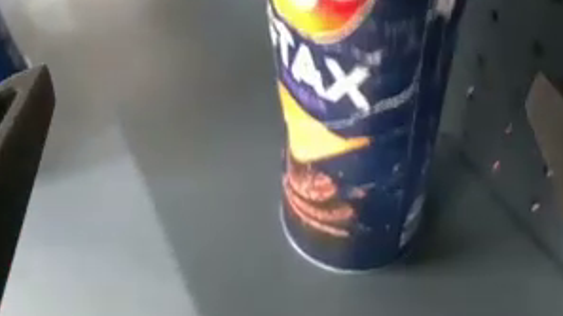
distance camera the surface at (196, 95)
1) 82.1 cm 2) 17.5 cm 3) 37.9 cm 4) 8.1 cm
3
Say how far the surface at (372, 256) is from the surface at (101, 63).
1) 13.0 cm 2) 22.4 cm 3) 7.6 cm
2
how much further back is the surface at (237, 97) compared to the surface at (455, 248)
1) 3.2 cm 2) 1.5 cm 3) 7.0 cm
3
